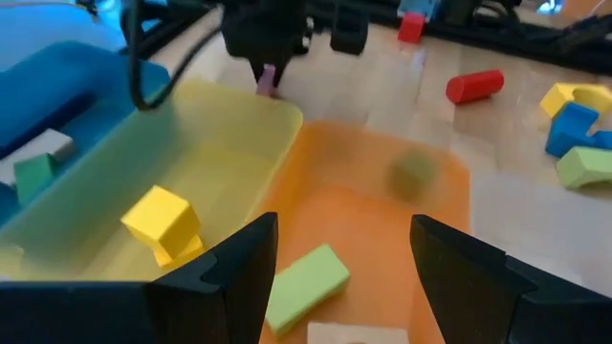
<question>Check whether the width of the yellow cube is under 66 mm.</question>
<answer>yes</answer>
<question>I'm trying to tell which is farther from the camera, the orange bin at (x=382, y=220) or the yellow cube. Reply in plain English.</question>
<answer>It would be the orange bin.</answer>
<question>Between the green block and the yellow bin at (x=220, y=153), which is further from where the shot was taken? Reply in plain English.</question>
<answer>Farther: the yellow bin</answer>
